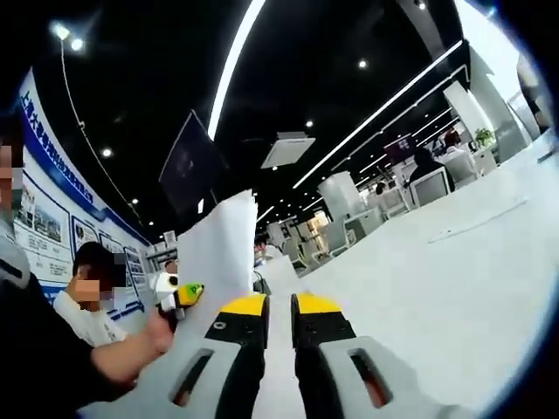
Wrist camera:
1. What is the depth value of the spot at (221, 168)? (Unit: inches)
The spot at (221, 168) sits about 27.8 inches away.
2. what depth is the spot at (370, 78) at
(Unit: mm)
Roughly 2423 millimetres.
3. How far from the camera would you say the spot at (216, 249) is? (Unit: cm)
Around 21.5 centimetres.
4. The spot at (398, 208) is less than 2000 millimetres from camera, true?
Nope.
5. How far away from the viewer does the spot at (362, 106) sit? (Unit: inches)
Somewhere near 129.7 inches.
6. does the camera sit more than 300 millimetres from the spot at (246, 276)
Nope.
